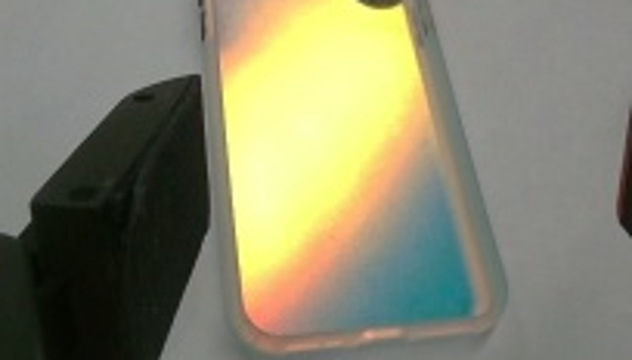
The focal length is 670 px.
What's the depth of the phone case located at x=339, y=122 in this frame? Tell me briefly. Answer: The phone case located at x=339, y=122 sits 20.2 cm from the camera.
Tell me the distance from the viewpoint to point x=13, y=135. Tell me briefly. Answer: Measured from the camera, point x=13, y=135 is 18.0 cm away.
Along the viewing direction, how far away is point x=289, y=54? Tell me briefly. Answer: From the viewpoint of this photo, point x=289, y=54 is 20.9 cm away.
